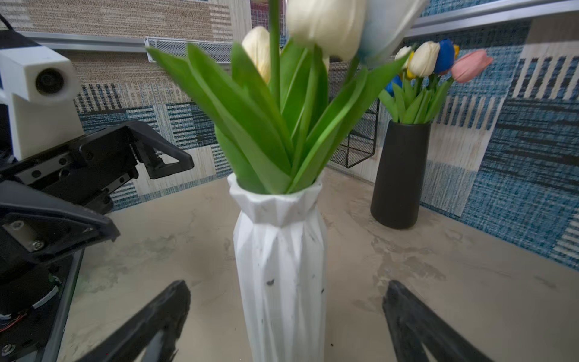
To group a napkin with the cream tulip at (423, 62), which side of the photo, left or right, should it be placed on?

right

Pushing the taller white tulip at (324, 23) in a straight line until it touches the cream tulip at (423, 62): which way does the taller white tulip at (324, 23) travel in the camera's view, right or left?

right

